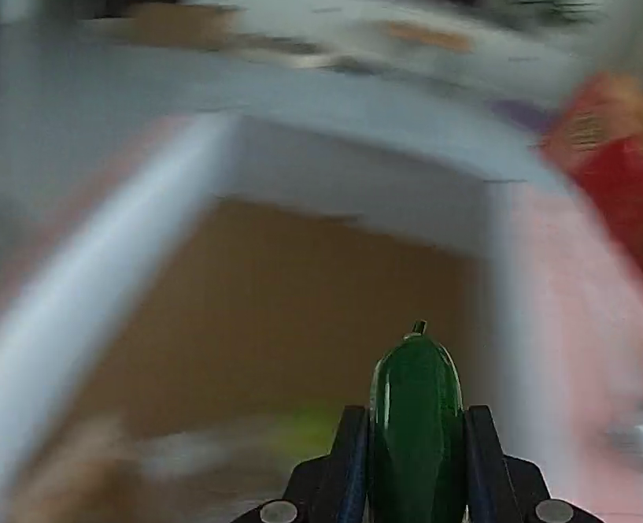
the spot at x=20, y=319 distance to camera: 0.3 m
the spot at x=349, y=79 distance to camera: 2.4 m
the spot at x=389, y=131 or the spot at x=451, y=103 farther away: The spot at x=451, y=103
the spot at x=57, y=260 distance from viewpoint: 0.3 m
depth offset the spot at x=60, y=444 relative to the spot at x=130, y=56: -2.2 m
